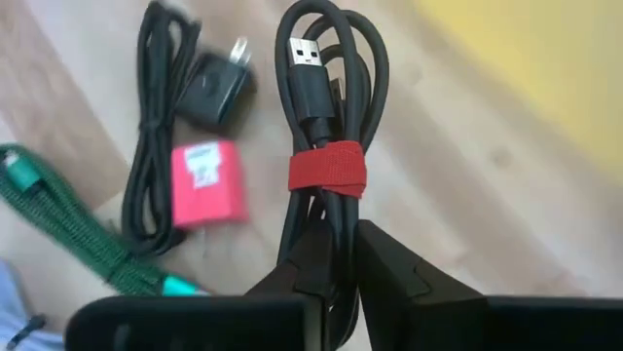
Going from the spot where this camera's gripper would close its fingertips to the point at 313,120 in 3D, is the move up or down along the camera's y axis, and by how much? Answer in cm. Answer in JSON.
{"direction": "up", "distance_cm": 3.7}

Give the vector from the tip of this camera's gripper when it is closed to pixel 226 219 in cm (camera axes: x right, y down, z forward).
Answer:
(-5.2, 0.2, 4.1)

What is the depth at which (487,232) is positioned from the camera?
182mm

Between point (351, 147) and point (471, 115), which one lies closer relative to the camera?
point (351, 147)

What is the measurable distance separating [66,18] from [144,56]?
7.9 centimetres

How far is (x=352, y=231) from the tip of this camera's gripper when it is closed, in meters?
0.012

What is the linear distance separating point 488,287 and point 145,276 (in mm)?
185

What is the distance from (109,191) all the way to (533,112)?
0.266 metres

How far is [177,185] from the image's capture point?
15.3 cm

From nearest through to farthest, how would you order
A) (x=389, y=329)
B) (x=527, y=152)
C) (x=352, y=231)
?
(x=389, y=329) → (x=352, y=231) → (x=527, y=152)

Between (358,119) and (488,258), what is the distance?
0.130m

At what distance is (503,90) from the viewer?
20.4 cm

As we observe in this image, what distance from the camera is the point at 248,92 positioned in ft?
0.602

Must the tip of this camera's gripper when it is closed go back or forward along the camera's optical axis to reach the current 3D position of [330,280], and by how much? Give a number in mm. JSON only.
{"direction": "back", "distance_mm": 33}

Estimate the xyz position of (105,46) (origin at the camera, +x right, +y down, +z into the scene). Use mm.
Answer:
(-137, -86, 206)

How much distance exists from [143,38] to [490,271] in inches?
9.55

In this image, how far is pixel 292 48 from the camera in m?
0.110

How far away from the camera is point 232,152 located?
0.158 m

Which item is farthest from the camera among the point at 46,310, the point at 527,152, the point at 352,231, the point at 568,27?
the point at 568,27

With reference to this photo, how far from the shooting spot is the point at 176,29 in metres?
0.208

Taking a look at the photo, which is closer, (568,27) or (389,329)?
(389,329)

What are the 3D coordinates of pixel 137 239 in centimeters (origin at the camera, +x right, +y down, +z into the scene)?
(-9.0, 3.2, 16.0)

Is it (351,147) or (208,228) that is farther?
(208,228)

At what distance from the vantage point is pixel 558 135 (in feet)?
0.647

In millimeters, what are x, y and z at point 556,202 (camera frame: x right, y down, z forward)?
(146, 15, 187)

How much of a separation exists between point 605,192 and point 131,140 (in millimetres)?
289

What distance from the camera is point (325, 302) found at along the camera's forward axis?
64mm
